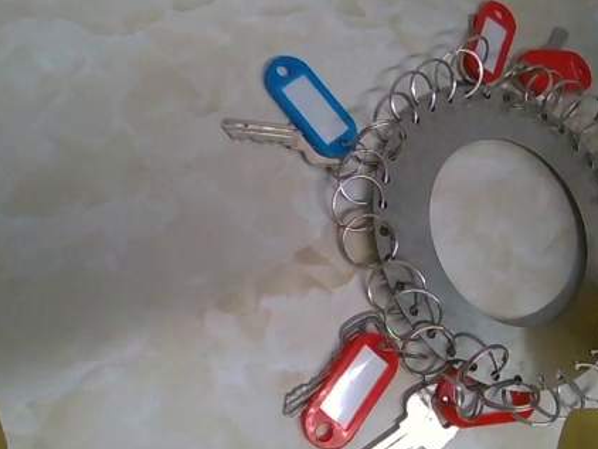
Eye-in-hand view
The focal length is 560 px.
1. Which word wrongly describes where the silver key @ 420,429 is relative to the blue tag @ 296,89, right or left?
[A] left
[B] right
[A] left
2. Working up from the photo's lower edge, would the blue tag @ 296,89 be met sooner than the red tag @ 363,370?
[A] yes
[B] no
[B] no
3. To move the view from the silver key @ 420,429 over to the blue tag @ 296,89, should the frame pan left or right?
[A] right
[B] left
[B] left
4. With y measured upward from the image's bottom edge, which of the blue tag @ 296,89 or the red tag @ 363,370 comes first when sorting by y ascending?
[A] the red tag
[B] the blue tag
[A] the red tag
